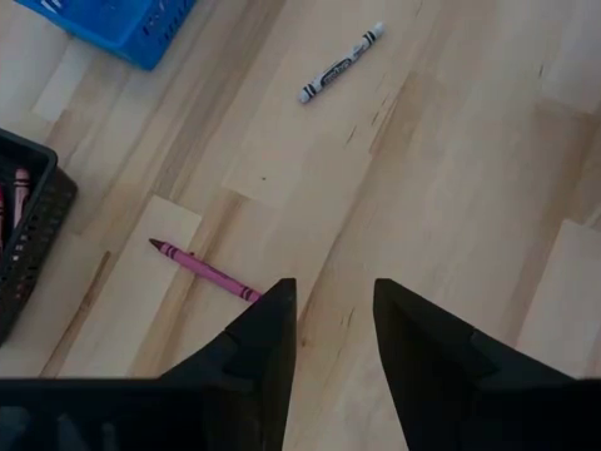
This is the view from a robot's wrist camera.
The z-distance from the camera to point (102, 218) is 297 millimeters.
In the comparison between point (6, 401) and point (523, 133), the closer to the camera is point (6, 401).
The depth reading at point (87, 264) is 292 millimeters.
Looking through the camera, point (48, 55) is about 321 millimeters away.
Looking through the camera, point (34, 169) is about 293 millimeters away.
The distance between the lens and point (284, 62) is 309 millimeters.
